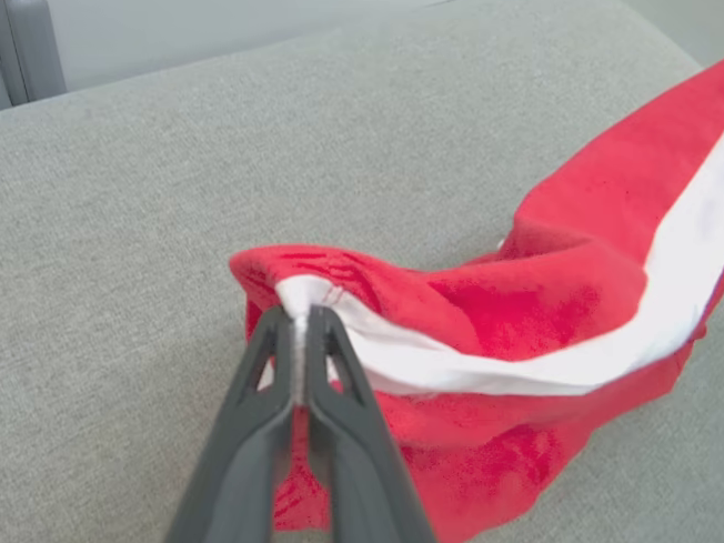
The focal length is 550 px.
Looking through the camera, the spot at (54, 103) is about 34 cm away.
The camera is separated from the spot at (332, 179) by 36 cm.
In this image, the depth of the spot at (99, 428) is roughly 23 cm.
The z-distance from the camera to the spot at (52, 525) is 21 cm.
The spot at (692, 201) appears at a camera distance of 19 cm.
